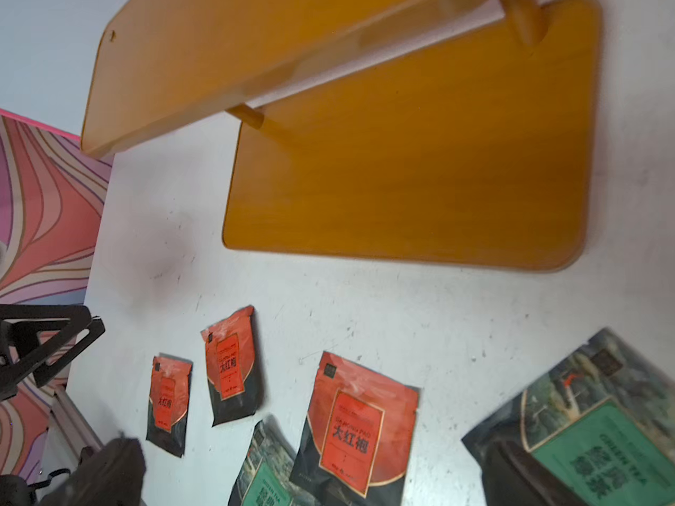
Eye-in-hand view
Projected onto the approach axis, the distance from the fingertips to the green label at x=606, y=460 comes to 4 centimetres.
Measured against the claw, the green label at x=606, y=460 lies right.
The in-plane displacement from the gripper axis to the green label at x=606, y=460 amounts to 12 centimetres right and 5 centimetres down.
